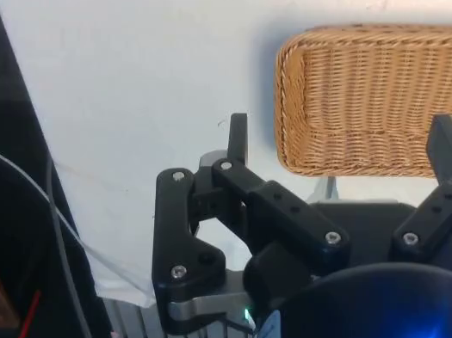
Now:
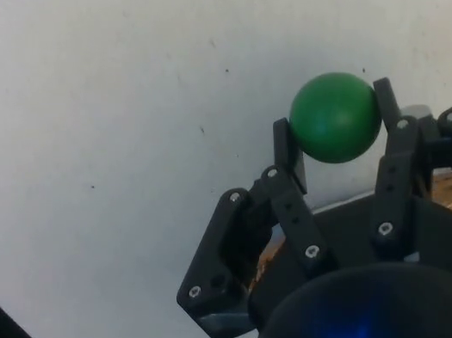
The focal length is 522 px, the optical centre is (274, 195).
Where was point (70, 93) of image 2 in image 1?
out of view
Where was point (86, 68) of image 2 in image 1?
out of view
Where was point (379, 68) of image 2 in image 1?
out of view
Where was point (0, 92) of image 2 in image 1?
out of view
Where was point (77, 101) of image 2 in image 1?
out of view
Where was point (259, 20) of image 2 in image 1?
out of view
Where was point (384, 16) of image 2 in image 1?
out of view
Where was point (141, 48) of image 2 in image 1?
out of view
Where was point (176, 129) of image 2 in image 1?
out of view
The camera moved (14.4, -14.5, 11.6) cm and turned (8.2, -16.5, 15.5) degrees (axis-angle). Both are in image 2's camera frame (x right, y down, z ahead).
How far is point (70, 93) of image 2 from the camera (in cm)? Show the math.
Same point in image 1: out of view, so can't triangulate
Depth ≈ 38.0 cm
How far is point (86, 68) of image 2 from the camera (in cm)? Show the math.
Same point in image 1: out of view, so can't triangulate
Depth ≈ 36.7 cm
